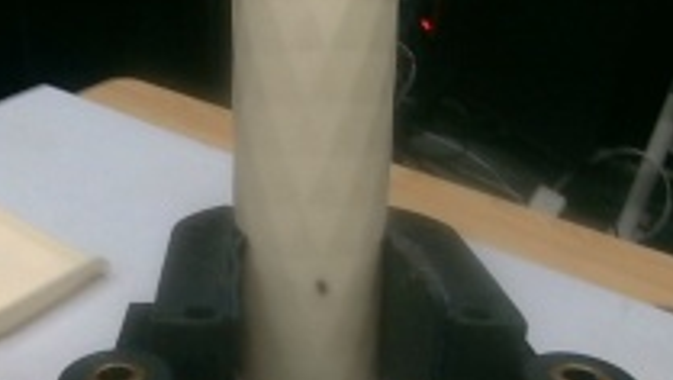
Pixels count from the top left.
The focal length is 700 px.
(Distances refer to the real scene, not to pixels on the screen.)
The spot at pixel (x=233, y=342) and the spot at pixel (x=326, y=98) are 3.3 cm apart.
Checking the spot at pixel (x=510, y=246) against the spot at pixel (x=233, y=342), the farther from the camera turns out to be the spot at pixel (x=510, y=246).
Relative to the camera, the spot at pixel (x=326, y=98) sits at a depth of 9.0 cm.
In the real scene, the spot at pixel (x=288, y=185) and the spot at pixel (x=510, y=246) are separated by 41.4 cm, point to point.
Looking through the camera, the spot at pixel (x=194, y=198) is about 48.9 cm away.
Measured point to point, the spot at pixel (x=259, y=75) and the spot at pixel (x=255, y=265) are 2.5 cm apart.
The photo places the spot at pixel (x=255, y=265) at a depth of 9.4 cm.
